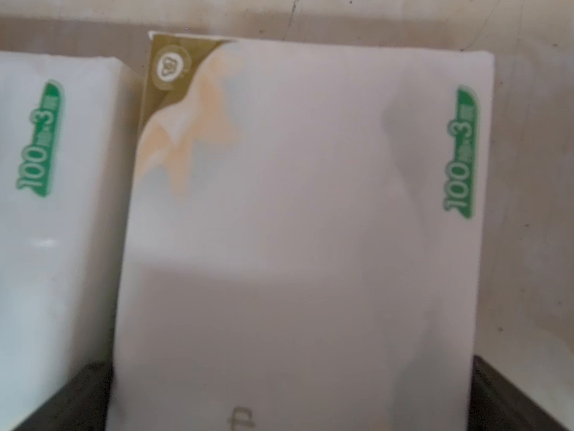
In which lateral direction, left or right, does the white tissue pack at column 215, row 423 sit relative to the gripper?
Left.
